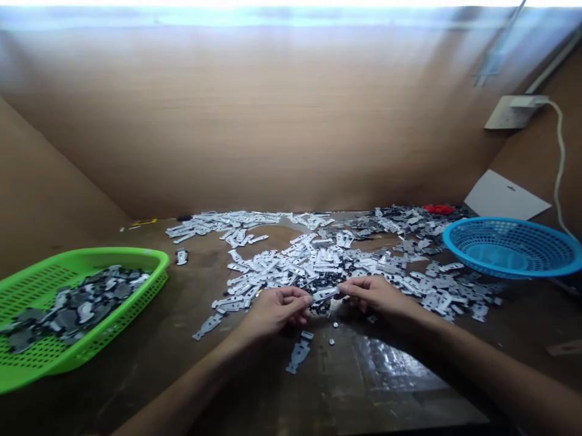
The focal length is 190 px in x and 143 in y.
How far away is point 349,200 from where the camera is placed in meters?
0.654

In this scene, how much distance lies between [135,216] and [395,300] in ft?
2.806

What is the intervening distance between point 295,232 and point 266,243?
0.098 metres

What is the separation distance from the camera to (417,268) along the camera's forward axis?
420mm

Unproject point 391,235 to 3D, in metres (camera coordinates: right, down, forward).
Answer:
(0.298, 0.071, 0.529)

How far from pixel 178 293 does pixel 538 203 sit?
2.939ft

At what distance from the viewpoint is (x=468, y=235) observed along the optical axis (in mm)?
457

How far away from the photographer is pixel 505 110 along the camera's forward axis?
0.375 m

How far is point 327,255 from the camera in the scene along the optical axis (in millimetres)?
488

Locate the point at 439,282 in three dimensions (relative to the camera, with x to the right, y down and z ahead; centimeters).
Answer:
(31.9, 18.5, 36.6)

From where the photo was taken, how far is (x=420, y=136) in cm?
49.6

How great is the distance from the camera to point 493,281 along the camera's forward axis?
361 mm

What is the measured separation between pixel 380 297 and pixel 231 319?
280 mm

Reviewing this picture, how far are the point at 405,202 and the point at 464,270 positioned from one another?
1.132 ft

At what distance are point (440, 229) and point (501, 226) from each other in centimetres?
13.7

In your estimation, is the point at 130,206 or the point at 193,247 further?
the point at 130,206

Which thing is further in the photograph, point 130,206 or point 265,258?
point 130,206

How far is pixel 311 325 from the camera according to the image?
1.144ft

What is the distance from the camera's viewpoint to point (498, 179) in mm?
478

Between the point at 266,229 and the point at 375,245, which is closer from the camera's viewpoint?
the point at 375,245

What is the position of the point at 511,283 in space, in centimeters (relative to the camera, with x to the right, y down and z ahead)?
(48.6, 19.3, 35.1)
